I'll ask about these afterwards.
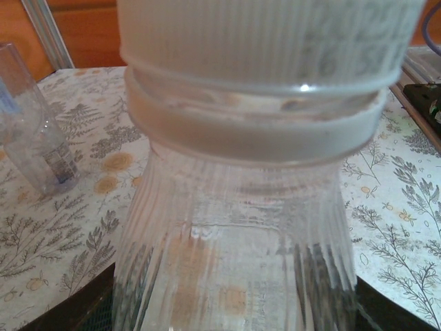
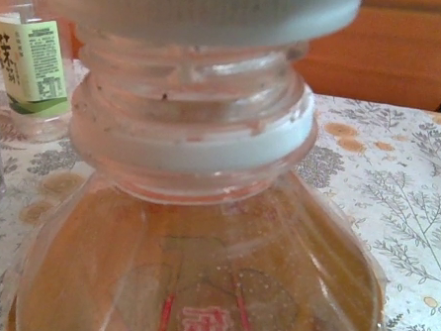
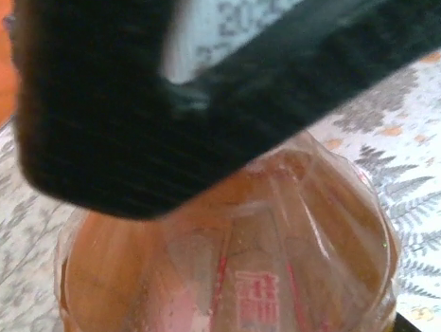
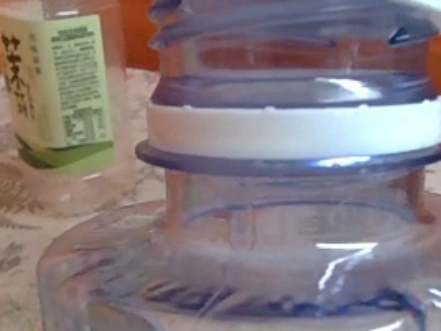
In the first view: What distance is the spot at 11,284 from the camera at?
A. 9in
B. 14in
A. 9in
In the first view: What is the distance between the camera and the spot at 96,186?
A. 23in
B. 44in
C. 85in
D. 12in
D. 12in
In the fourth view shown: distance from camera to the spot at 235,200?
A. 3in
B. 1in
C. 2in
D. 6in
A. 3in
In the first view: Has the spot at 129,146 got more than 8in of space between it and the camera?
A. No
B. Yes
B. Yes
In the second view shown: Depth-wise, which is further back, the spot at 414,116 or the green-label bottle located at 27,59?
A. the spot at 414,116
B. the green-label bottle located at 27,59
A. the spot at 414,116
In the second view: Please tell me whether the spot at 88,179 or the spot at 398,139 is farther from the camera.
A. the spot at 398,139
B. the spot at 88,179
A. the spot at 398,139
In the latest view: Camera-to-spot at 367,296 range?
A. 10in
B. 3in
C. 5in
B. 3in
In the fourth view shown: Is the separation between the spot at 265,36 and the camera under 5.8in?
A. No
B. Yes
B. Yes
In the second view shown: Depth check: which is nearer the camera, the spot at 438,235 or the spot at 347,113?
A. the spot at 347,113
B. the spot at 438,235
B. the spot at 438,235
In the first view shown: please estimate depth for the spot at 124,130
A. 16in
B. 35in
A. 16in
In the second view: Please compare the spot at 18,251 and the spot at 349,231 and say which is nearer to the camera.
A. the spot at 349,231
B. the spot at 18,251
B. the spot at 18,251
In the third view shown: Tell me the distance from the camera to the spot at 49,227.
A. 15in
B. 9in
A. 15in
